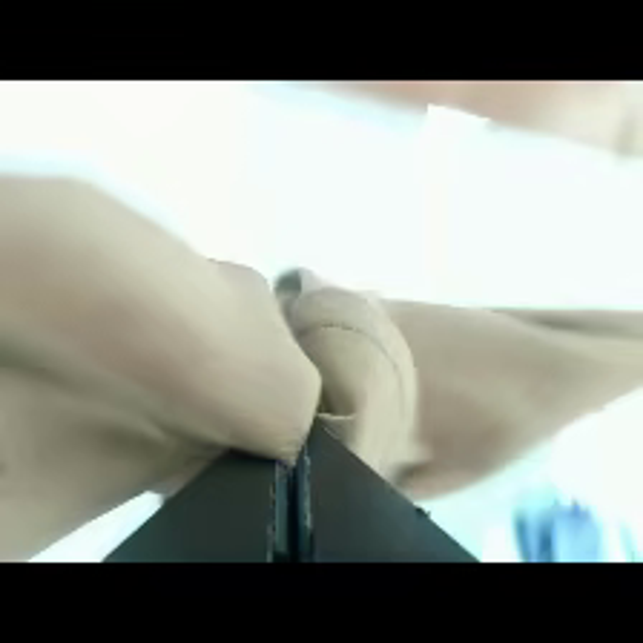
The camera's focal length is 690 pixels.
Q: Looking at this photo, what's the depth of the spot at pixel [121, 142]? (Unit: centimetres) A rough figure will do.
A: 50 cm
